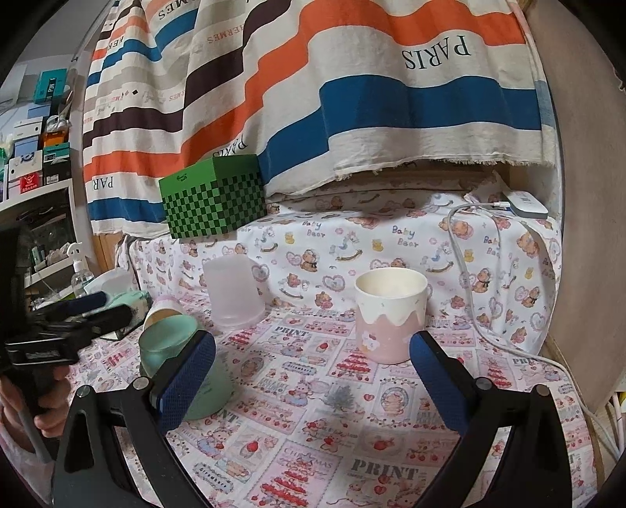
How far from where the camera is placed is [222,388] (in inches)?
8.58

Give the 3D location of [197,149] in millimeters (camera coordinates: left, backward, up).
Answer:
(258, -448, 254)

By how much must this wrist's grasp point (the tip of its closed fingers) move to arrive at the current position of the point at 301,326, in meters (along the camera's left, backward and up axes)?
(0.020, -0.231, -0.059)

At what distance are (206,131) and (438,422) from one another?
61.0 cm

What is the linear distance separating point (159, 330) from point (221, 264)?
0.603 ft

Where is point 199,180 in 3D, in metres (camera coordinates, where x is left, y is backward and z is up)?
(0.197, -0.365, 0.144)

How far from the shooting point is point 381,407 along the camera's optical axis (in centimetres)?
19.8

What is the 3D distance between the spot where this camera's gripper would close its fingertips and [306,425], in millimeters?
132

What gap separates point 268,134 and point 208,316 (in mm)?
347

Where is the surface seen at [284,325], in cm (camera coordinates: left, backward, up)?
(4.5, -36.7, -9.7)

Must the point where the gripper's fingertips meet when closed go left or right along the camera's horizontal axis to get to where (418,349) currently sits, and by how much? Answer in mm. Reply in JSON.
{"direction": "right", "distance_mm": 47}

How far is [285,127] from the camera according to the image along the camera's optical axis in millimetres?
330

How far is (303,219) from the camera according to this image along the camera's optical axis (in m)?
0.38

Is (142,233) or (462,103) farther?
(142,233)

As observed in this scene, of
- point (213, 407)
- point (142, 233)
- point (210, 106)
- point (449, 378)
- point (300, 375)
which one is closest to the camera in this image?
point (449, 378)

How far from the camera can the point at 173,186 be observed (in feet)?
1.29

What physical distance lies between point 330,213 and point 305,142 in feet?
0.42

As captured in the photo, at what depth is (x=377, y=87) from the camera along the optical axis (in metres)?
0.21

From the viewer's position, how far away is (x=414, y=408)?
0.19 m

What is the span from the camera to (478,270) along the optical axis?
0.28 m

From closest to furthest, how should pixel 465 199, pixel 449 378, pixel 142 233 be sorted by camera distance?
pixel 449 378 → pixel 465 199 → pixel 142 233

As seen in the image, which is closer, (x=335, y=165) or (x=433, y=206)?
(x=335, y=165)

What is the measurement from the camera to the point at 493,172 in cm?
31.0

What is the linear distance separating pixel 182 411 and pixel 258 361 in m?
0.24

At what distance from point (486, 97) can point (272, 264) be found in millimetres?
418

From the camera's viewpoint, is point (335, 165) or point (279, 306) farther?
point (279, 306)

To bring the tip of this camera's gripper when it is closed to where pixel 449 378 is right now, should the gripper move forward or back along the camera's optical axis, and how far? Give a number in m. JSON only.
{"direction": "back", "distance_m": 0.061}
